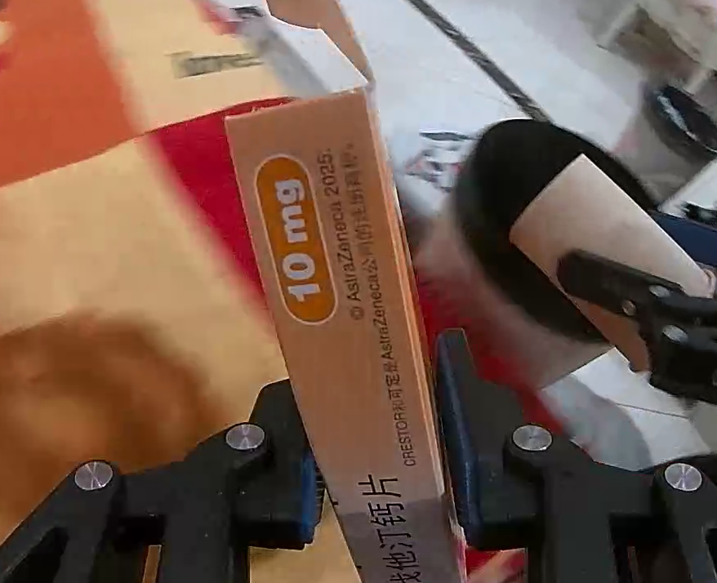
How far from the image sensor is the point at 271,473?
0.08m

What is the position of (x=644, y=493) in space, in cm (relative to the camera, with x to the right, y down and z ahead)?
(4.4, 3.4, 6.6)

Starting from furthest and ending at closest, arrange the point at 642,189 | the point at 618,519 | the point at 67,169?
the point at 642,189, the point at 67,169, the point at 618,519

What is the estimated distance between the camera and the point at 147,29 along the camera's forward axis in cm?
30.5

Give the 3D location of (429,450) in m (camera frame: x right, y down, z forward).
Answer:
(0.011, 0.025, 0.075)

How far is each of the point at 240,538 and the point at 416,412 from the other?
0.104 ft

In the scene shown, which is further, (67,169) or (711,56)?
(711,56)

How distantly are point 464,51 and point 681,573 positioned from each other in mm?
1528

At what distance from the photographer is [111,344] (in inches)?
7.75

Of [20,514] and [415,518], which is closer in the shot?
[415,518]

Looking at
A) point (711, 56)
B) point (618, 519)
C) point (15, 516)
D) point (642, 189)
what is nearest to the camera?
point (618, 519)

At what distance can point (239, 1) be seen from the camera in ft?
3.97

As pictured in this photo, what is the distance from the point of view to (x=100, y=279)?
0.688 ft

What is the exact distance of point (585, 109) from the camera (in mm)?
1384

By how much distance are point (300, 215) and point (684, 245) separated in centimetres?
21.8

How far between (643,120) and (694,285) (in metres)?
1.04

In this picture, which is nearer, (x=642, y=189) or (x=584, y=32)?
(x=642, y=189)

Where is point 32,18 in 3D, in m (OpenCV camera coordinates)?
(-0.256, -0.196, 0.283)

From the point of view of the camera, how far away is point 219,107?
0.28 m

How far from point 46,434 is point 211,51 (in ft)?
0.86

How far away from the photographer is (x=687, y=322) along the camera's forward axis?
0.445ft

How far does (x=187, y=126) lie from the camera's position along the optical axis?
0.27m
